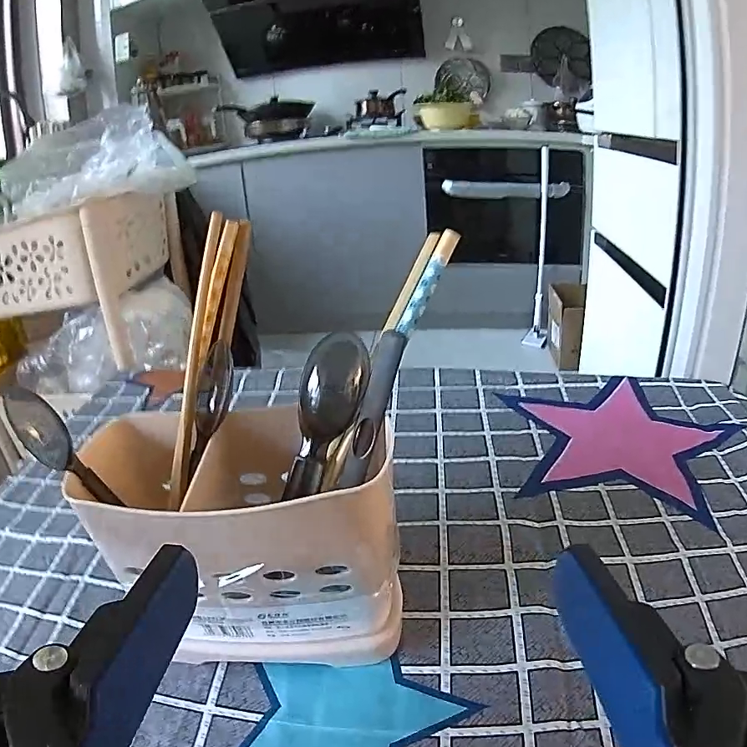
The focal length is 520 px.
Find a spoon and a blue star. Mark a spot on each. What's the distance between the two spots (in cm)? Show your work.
Spoon: at (333, 385), depth ~ 24.8 cm
Blue star: at (337, 724), depth ~ 23.5 cm
Offset across the image ~ 17.7 cm
Depth offset = 24.8 - 23.5 = 1.3 cm
Distance = sqrt(offset across the image**2 + depth offset**2) = sqrt(17.7**2 + 1.3**2) = 17.7 cm
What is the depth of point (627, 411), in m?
0.46
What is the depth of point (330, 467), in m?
0.25
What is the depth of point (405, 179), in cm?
172.3
